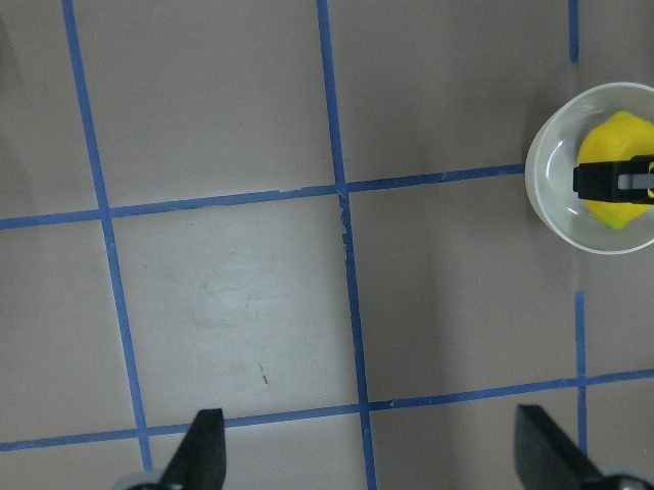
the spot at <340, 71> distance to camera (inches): 18.2
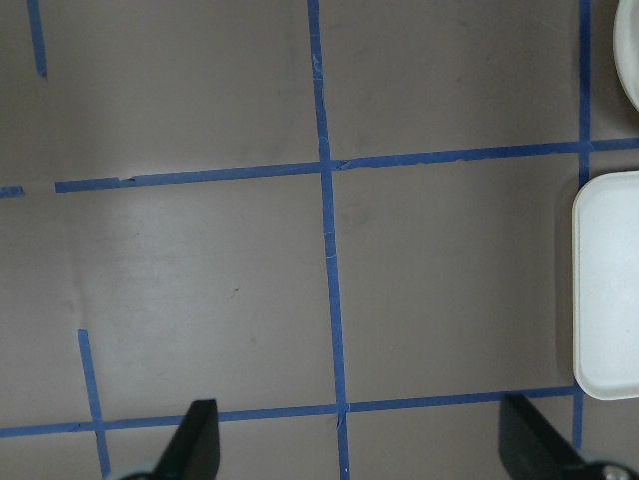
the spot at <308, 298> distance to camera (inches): 17.6
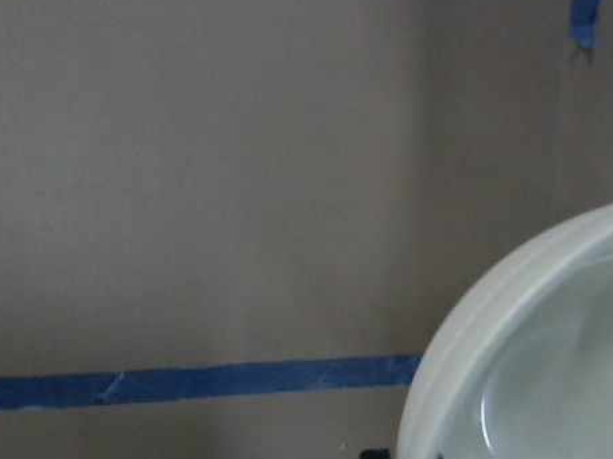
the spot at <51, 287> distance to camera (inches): 7.1
